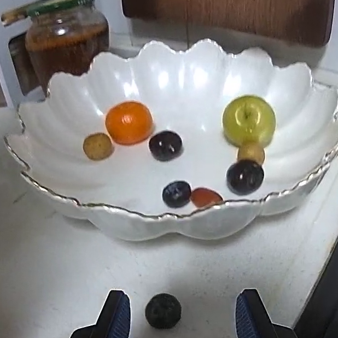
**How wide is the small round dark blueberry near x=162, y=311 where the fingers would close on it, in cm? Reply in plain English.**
About 2 centimeters.

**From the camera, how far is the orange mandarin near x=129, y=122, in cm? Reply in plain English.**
About 30 centimeters from the camera.

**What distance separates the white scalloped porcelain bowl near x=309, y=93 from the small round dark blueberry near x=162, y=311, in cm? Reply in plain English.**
Looks like 24 centimeters.

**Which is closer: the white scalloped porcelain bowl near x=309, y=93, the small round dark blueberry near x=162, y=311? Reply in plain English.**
I'd say the small round dark blueberry.

